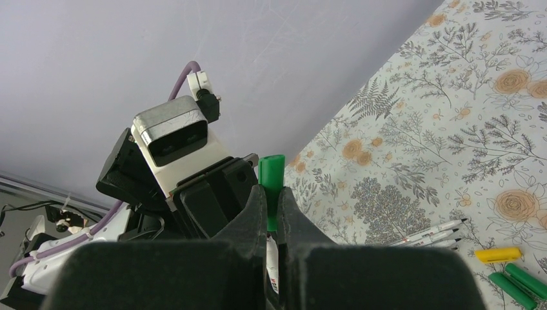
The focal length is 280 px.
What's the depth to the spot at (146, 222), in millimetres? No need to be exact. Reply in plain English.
Depth: 316 mm.
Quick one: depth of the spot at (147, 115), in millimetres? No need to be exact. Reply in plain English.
Approximately 175 mm.
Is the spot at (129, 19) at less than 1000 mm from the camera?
yes
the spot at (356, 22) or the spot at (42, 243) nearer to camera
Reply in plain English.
The spot at (42, 243), I think.
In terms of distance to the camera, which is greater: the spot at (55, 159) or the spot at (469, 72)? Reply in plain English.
The spot at (55, 159) sits farther back.
